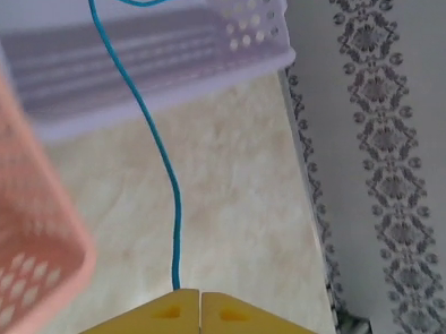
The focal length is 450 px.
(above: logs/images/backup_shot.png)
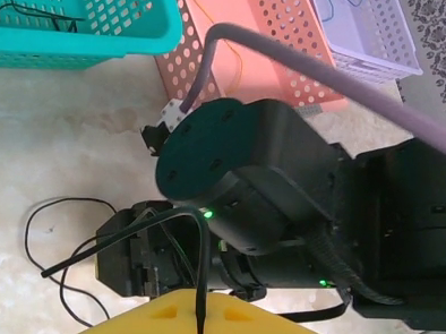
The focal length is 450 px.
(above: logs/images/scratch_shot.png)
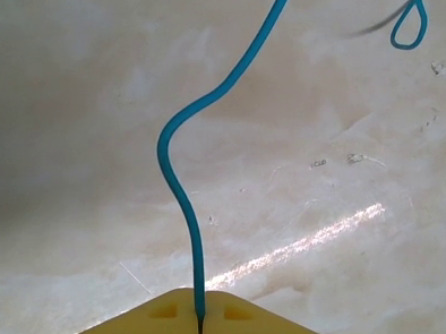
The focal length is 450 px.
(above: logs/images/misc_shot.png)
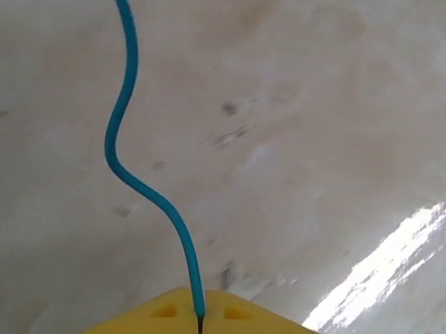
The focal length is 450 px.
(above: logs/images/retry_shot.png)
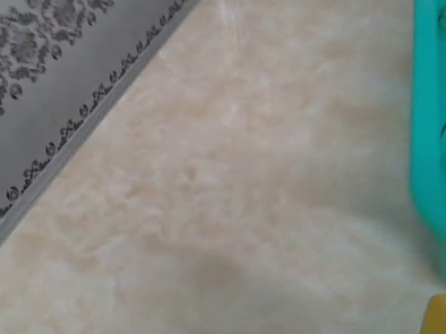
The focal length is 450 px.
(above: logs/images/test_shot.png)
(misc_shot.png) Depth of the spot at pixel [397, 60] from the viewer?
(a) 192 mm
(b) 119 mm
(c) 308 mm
(a) 192 mm
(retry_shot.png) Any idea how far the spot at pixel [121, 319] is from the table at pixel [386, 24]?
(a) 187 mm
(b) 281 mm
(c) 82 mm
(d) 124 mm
(d) 124 mm
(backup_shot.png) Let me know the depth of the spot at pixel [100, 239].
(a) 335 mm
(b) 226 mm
(a) 335 mm
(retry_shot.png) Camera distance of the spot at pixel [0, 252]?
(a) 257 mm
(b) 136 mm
(b) 136 mm
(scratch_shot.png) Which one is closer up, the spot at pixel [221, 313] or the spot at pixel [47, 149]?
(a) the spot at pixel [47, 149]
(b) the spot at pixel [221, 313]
(b) the spot at pixel [221, 313]
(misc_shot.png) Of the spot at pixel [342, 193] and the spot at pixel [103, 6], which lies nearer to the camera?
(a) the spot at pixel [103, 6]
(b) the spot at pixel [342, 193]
(a) the spot at pixel [103, 6]
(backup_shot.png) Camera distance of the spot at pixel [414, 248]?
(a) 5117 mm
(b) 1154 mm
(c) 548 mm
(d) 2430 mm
(c) 548 mm
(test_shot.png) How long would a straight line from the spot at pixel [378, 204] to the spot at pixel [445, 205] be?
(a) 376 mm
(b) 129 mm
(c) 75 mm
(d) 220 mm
(b) 129 mm
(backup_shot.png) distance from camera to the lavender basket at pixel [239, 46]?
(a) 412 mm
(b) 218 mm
(a) 412 mm
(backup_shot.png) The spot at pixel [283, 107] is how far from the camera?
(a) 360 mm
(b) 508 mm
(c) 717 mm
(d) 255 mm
(b) 508 mm
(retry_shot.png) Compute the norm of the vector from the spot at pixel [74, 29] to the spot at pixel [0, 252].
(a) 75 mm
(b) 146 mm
(a) 75 mm
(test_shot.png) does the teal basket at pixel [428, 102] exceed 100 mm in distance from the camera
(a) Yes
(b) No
(a) Yes
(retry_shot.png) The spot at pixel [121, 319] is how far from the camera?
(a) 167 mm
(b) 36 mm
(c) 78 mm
(c) 78 mm
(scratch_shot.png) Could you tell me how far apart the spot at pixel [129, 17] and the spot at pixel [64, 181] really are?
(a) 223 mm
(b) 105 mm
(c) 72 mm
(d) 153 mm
(d) 153 mm
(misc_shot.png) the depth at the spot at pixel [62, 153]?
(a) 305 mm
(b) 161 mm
(b) 161 mm
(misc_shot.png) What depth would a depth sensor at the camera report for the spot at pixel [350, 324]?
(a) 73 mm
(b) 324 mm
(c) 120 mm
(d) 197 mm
(d) 197 mm
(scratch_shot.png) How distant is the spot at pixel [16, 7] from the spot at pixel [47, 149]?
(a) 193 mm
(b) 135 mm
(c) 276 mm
(b) 135 mm
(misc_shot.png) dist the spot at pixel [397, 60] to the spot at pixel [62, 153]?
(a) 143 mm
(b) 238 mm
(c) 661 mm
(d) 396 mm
(a) 143 mm
